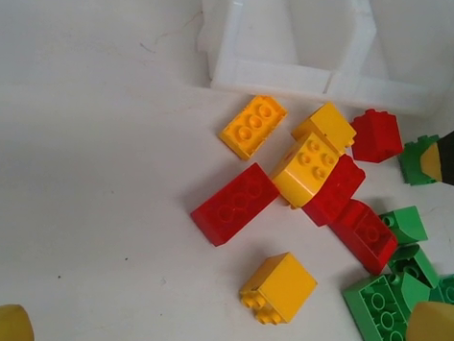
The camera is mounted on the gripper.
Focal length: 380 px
Suppose I mirror this picture across its vertical axis. Would the yellow brick seen at (304, 169) then appear on the right or left?
left
Pushing the yellow brick seen at (304, 169) from its right side in the image, would it travel toward the middle or the edge of the photo?
the middle
